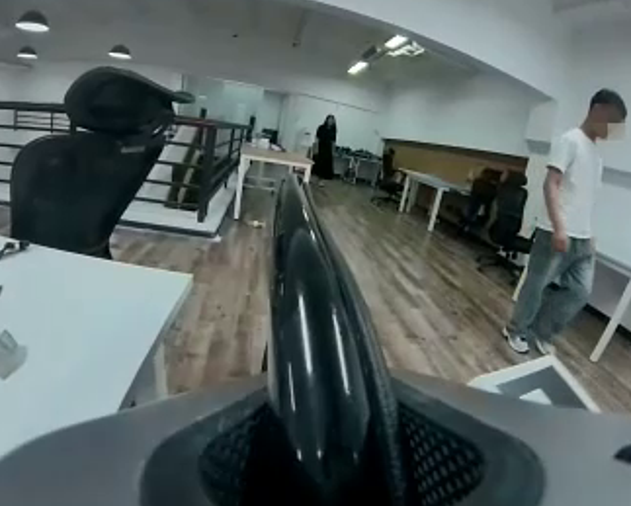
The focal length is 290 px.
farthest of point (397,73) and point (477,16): point (397,73)
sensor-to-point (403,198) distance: 17.4 feet
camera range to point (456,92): 14.8 feet
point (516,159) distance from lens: 11.2 feet
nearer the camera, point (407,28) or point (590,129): point (590,129)
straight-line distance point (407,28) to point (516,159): 8.1 feet
